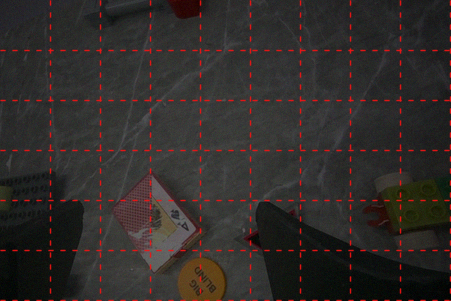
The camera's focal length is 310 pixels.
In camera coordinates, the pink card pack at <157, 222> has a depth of 12.6 inches.
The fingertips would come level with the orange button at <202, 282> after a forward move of 1.1 inches.
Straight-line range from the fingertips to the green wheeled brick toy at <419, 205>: 7.6 inches.
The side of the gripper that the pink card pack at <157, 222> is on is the left.
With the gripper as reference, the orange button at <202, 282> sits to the right.
